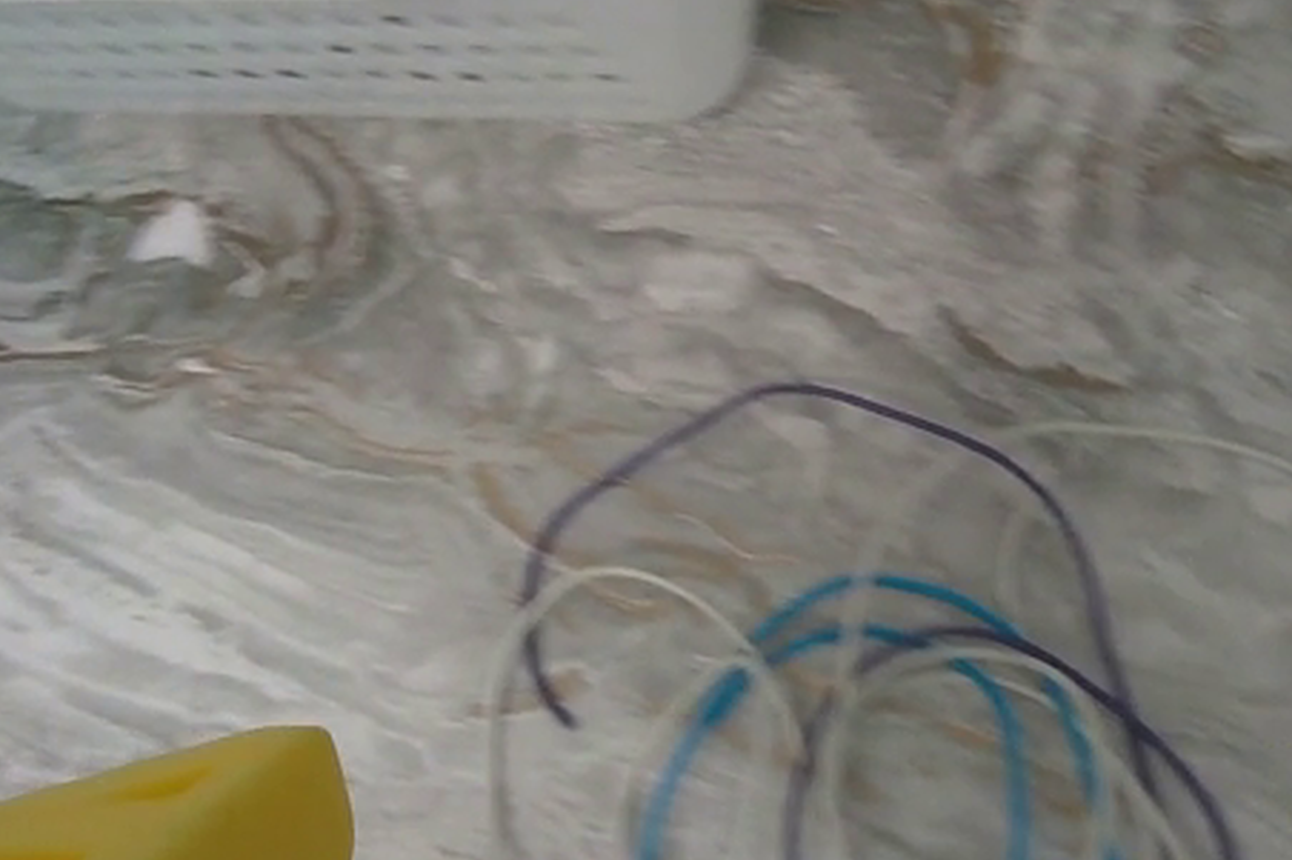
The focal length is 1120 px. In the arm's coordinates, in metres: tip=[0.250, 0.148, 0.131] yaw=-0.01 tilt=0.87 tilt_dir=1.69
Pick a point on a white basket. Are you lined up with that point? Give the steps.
White basket: at (324, 21)
Going straight down, the gripper lands at: (932, 811)
Offset right in the image ≈ -0.098 m
Offset up in the image ≈ 0.135 m
Image right, in the arm's axes = (cos(yaw), sin(yaw)) = (cos(-0.01), sin(-0.01)) = (1.000, -0.010)
Image up, in the arm's axes = (-sin(yaw), cos(yaw)) = (0.010, 1.000)
Move = offset right × image right + offset up × image up = -0.098 × (1.000, -0.010) + 0.135 × (0.010, 1.000) = (-0.097, 0.136) m
Target = tip + move = (0.250, 0.148) + (-0.097, 0.136) = (0.153, 0.284) m
Distance to move = √((-0.097)² + 0.136²) = 0.167 m
Lined up (within 0.02 m)? 0.167 ≥ 0.02, so no
